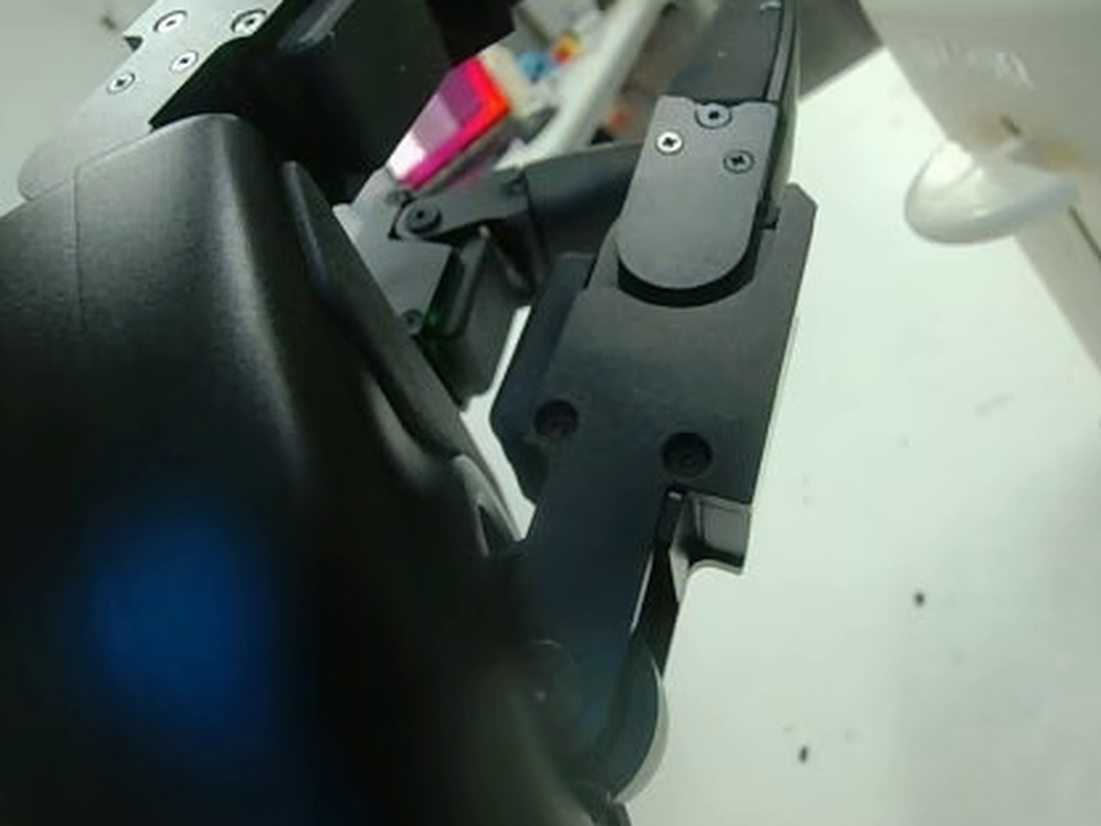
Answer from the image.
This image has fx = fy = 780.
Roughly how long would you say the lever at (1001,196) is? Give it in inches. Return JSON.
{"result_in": 1.2}
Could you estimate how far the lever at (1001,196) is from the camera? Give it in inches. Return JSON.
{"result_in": 5.7}
